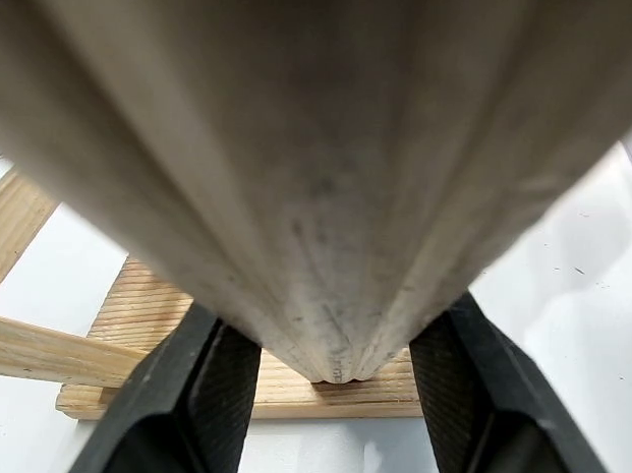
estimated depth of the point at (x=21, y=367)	4 inches.
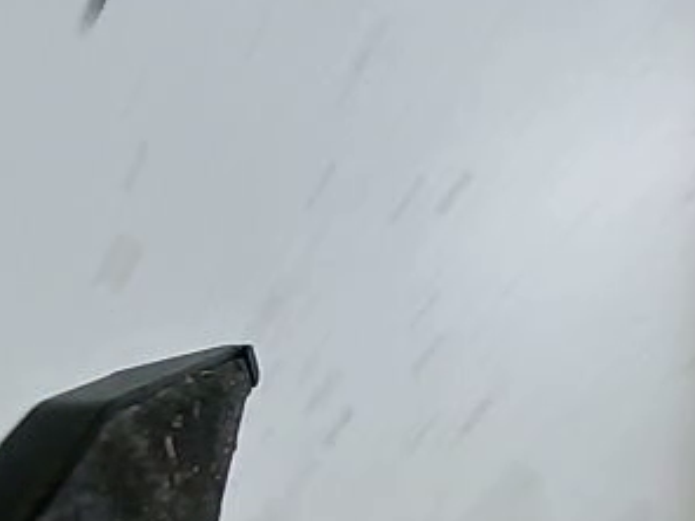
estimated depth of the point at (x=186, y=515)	3 inches.
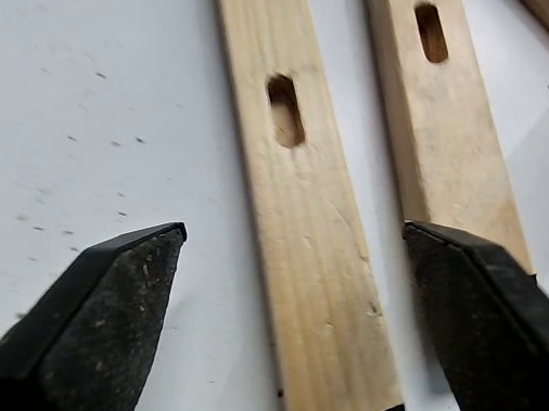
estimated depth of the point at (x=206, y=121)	6 inches.
